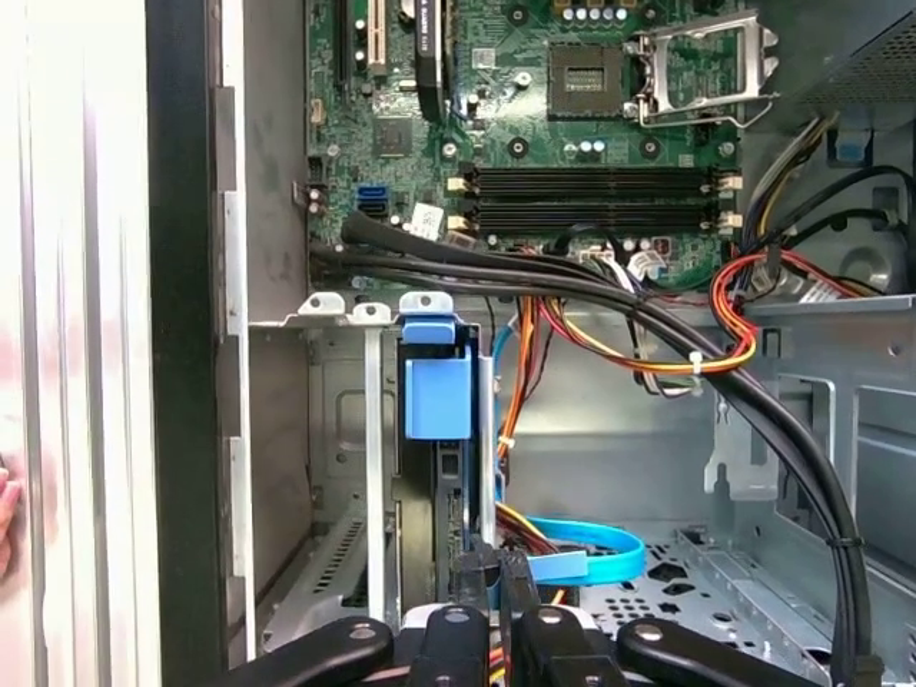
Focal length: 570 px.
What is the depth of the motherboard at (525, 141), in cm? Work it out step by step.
Actual size: about 24.4 cm
Endpoints: (306, 139), (737, 144)
Apparent size = sqrt((737 - 306)^2 + (144 - 139)^2) = 431 px
Distance = focal length * actual size / apparent size = 570 * 24.4 / 431 = 32.3 cm
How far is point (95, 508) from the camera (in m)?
0.351
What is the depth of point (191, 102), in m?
0.167
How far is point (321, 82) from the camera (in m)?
0.320
